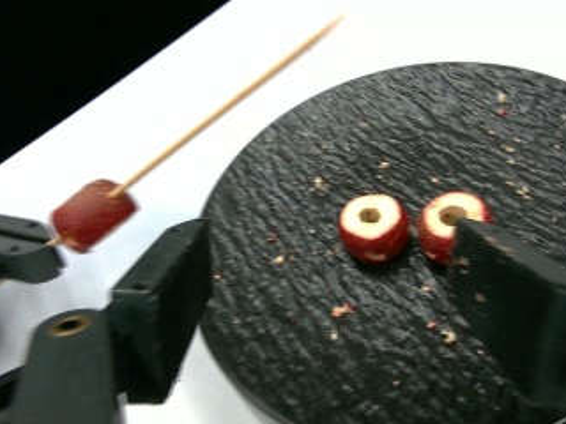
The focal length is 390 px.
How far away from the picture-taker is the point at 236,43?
0.413 meters

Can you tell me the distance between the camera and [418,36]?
290 millimetres

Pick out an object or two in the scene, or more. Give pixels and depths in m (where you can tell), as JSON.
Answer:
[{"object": "round black plate", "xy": [543, 133], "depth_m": 0.172}, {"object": "thin wooden skewer", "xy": [227, 105]}]

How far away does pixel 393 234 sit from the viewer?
0.161 meters

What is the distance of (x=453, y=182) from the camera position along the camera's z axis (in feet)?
0.602

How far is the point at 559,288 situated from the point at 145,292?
0.234ft

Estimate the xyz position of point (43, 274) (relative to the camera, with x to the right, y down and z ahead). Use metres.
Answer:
(-0.102, 0.027, 0.168)

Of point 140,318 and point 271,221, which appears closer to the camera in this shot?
point 140,318

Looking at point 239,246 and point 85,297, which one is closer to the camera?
point 239,246

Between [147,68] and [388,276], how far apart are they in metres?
0.418

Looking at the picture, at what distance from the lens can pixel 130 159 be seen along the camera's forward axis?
0.343 m

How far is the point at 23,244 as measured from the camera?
0.542 ft

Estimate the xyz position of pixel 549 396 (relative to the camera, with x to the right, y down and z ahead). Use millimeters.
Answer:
(49, 34, 68)

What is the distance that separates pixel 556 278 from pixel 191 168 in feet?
0.867

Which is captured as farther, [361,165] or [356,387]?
[361,165]

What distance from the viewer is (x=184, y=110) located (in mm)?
362

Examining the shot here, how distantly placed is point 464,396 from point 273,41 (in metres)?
0.354

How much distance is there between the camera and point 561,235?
143mm
